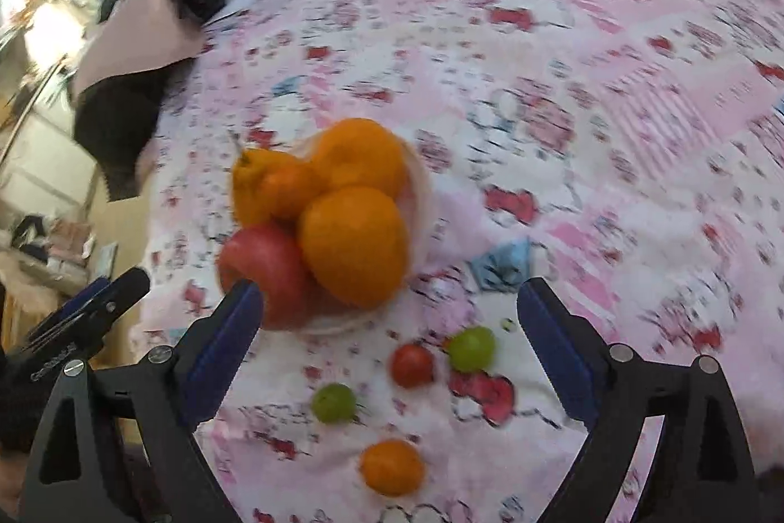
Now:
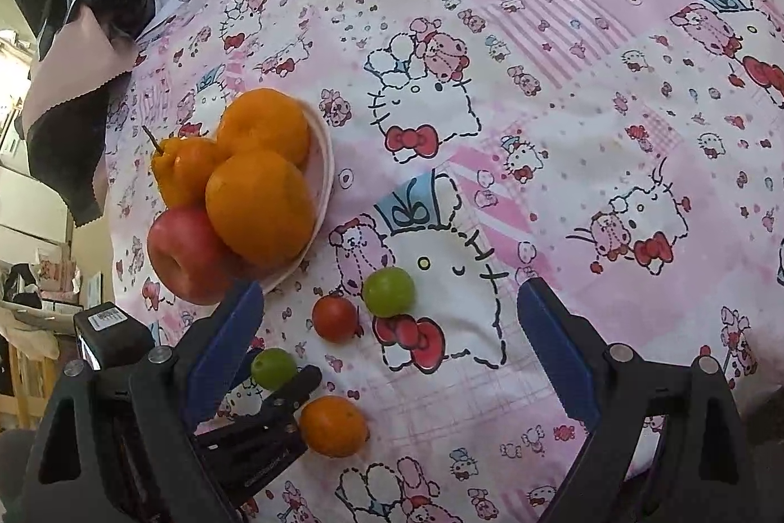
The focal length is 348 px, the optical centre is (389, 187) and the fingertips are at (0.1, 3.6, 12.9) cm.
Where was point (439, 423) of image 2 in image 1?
[496, 472]
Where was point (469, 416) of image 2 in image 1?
[526, 468]
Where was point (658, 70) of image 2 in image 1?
[734, 176]
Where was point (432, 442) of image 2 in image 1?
[486, 489]
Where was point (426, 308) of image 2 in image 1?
[504, 367]
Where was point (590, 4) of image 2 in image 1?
[686, 100]
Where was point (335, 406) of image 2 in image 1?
[395, 448]
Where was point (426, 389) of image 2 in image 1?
[489, 441]
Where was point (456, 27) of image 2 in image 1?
[563, 98]
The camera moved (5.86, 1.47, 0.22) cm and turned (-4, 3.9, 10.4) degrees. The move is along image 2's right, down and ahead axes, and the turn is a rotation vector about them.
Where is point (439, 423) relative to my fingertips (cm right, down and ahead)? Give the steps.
Match in image 1: (496, 472)
Lens distortion: too large to triangulate
Depth by eye ≈ 17.4 cm
Right of the camera ≈ 3.0 cm
Down from the camera ≈ 14.3 cm
From the fingertips = (right, down, depth) - fingertips = (3.0, 14.3, 17.4) - (0.1, 3.6, 12.9) = (2.9, 10.7, 4.5) cm
Would the fingertips close on that exact spot? no
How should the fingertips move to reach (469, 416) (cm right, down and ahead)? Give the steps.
Match in image 1: (526, 468)
Lens distortion: too large to triangulate
Depth by eye ≈ 16.9 cm
Right of the camera ≈ 4.7 cm
Down from the camera ≈ 13.5 cm
From the fingertips = (right, down, depth) - fingertips = (4.7, 13.5, 16.9) - (0.1, 3.6, 12.9) = (4.6, 9.9, 4.0) cm
Would the fingertips close on that exact spot? no
